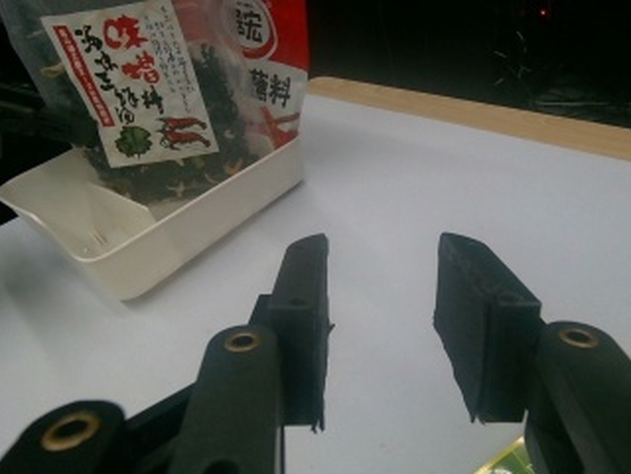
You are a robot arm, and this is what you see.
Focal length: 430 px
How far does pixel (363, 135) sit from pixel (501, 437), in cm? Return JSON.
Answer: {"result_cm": 35.9}
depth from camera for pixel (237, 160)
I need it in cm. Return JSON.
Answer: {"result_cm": 38.3}
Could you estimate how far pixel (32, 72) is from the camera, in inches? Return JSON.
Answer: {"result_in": 13.6}
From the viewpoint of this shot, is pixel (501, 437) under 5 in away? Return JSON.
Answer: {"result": false}
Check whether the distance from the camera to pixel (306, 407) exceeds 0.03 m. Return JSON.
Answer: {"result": true}
